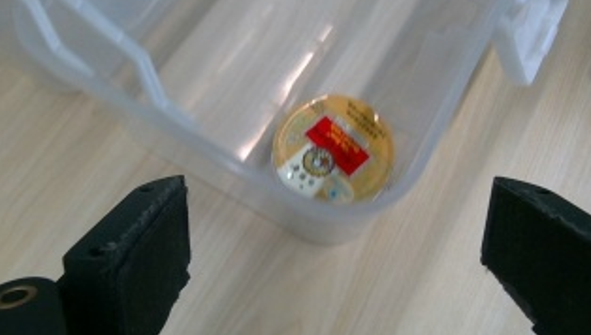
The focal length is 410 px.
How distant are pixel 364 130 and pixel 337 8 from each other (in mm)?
117

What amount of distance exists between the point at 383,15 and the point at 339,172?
138 mm

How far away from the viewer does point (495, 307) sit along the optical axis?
8.94 inches

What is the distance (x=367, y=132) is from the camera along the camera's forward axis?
234mm

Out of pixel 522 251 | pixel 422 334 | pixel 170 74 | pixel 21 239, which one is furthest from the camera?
pixel 170 74

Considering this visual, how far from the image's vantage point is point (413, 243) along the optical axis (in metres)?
0.241

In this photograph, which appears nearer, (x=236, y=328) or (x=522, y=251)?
(x=522, y=251)

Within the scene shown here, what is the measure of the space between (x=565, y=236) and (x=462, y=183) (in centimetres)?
18.9

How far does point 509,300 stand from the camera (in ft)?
0.748

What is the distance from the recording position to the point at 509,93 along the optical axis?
0.275m

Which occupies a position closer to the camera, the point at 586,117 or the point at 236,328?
the point at 236,328

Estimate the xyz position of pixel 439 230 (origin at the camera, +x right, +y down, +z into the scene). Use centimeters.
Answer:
(8.7, 3.8, 24.3)

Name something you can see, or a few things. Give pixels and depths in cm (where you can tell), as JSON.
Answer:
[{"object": "clear plastic bin", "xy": [185, 34]}, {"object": "red label", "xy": [334, 149], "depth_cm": 23.4}]

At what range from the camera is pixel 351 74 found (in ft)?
0.925

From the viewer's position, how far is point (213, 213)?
9.86 inches

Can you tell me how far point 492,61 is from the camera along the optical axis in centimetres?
28.4

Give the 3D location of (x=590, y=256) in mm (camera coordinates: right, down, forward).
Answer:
(50, 15, 68)

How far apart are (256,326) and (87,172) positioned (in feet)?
0.477
